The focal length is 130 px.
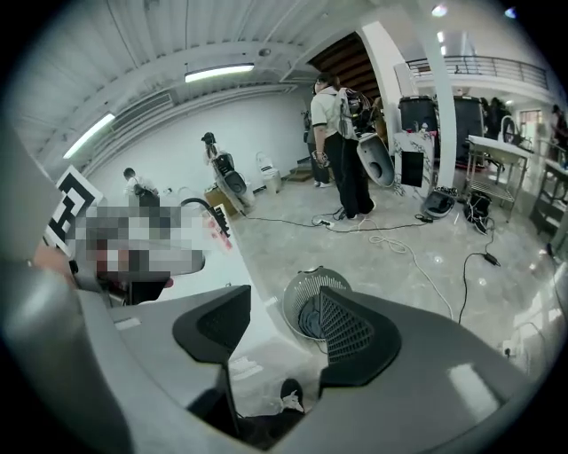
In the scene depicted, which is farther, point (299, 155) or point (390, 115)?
point (299, 155)

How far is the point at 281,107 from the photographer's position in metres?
3.140

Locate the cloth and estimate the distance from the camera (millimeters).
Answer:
(311, 322), 594 millimeters

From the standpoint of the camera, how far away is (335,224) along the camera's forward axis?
4.589 ft

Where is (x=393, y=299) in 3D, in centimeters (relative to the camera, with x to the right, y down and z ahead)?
(66.5, 47.0, 61.6)

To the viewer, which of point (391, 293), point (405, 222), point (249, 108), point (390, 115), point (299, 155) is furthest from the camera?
point (299, 155)

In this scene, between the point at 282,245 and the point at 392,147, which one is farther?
the point at 392,147

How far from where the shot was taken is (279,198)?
2656mm

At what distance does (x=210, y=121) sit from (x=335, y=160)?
3.137 meters

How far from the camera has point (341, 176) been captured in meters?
1.188

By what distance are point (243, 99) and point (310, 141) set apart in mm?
2371

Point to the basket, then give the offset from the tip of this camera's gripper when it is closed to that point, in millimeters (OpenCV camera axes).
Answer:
(306,285), offset (136, 315, 618)

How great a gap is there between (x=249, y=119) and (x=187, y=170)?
6.507 feet

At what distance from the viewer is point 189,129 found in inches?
91.21

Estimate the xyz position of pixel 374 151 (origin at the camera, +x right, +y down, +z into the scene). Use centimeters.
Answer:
(77.7, -60.8, 94.4)

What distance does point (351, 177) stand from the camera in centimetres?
117.4

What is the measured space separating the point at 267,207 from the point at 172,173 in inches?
93.08

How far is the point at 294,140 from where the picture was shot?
11.984ft

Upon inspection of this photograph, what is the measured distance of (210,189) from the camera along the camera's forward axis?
96.92 inches
